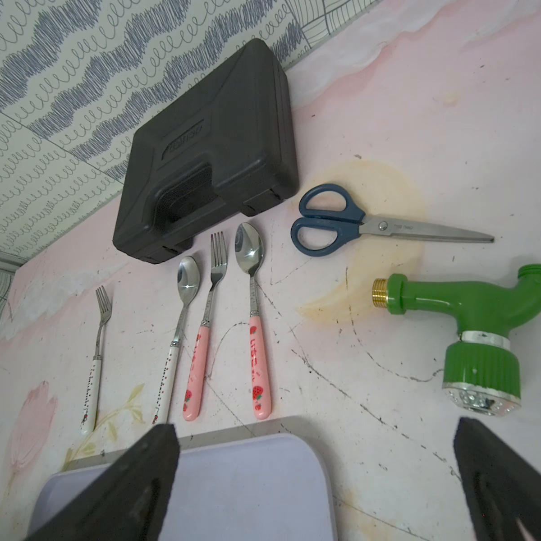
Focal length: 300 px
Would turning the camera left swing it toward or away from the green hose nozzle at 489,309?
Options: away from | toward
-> away from
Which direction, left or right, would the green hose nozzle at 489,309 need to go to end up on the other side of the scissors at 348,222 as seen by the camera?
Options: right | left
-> left
